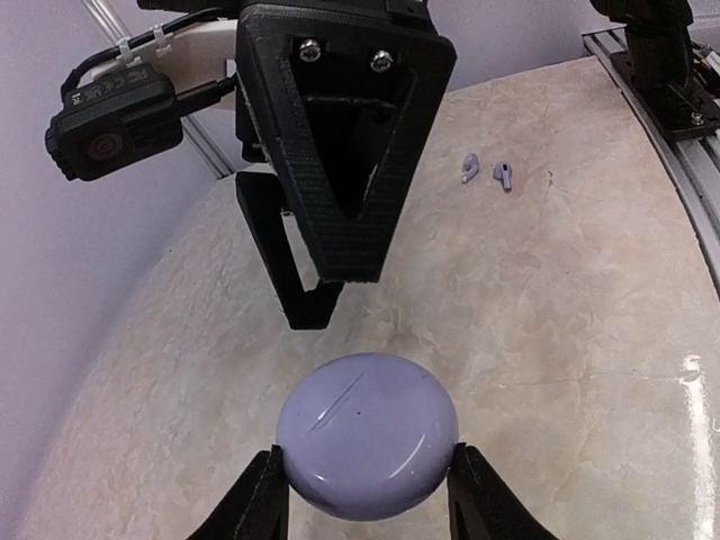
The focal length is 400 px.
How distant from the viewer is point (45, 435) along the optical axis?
432mm

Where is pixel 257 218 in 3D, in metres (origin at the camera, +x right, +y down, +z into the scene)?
(-0.044, -0.022, 0.164)

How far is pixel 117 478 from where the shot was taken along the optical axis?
0.997 ft

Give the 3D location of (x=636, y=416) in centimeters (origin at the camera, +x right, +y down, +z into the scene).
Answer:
(13.4, 7.1, 15.3)

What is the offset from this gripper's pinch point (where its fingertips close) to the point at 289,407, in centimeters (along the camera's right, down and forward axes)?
(-2.0, -1.4, 0.7)

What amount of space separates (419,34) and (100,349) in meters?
0.646

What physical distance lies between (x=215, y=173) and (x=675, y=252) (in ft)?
2.713

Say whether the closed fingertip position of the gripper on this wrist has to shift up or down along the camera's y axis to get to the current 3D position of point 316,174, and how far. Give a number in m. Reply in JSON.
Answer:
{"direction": "up", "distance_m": 0.074}

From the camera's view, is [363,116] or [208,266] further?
[208,266]

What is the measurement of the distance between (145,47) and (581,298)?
0.254 meters

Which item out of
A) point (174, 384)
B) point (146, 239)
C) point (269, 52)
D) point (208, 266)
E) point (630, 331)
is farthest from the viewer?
point (146, 239)

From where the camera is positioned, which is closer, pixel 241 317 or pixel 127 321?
pixel 241 317

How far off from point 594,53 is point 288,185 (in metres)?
0.520

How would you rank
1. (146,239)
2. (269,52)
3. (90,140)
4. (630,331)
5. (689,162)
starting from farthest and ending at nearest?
(146,239), (689,162), (630,331), (90,140), (269,52)

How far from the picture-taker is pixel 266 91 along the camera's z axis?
95 mm

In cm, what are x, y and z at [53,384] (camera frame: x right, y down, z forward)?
(-47.0, 17.3, 46.3)

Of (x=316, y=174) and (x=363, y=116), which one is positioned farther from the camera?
(x=363, y=116)

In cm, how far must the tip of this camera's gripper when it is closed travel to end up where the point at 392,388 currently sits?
2.2

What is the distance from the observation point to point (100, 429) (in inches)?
14.82

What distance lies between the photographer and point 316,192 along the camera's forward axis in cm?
9.6

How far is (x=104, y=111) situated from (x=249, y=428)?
0.238 metres

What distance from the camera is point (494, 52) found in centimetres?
50.4

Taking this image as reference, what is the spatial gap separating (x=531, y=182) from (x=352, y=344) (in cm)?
19.4

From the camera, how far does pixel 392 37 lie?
0.339 feet

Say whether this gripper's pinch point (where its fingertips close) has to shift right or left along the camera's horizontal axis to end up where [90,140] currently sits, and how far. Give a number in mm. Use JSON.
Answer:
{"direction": "left", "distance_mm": 101}

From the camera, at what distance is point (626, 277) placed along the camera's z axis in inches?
8.06

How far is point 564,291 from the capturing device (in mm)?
223
